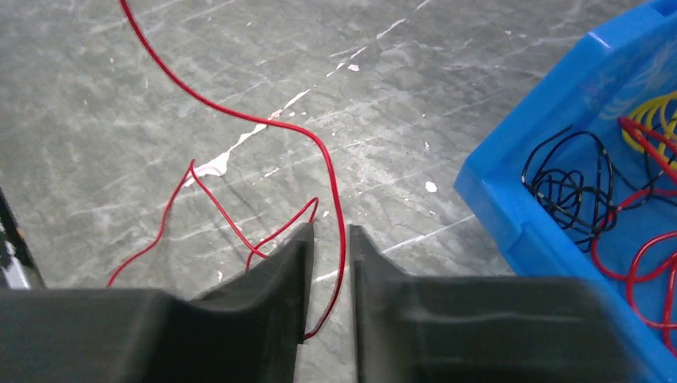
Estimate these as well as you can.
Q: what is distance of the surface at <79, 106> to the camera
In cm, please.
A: 27.6
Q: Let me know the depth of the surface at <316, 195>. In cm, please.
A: 22.5
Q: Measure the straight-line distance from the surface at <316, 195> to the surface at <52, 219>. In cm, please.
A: 18.6
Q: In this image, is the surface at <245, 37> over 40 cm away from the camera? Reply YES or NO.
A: NO
